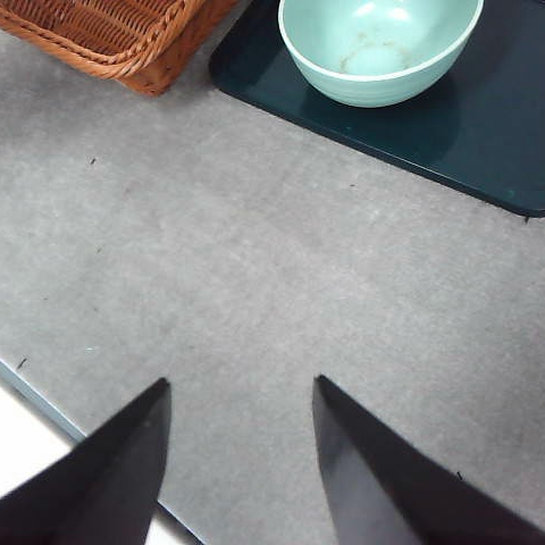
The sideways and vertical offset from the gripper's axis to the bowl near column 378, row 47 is 9.8 cm right and 8.8 cm up.
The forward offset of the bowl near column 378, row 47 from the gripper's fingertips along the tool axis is 29.3 cm.
